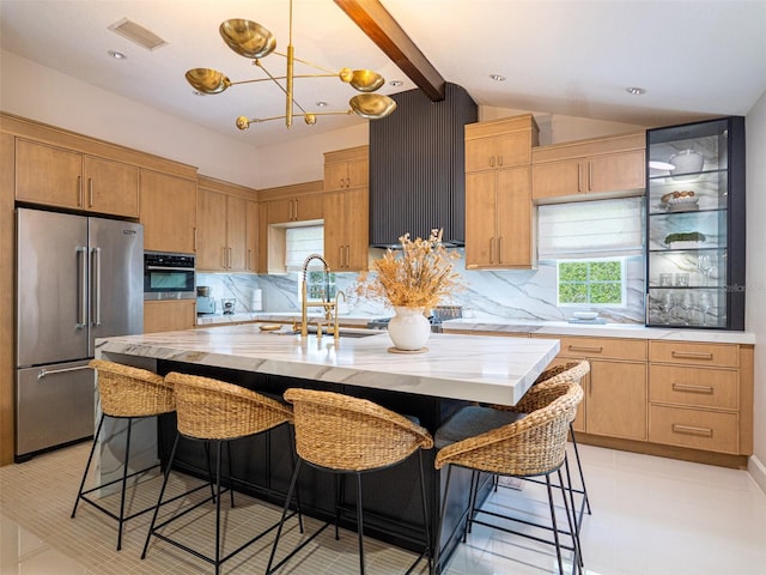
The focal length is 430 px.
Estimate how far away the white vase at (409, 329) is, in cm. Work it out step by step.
Edges: (408, 307), (408, 352)
True size ~ 20.8 cm
Apparent size = 352 - 307 = 45 px
Depth = focal length * true size / apparent size = 430 * 20.8 / 45 = 198.8 cm
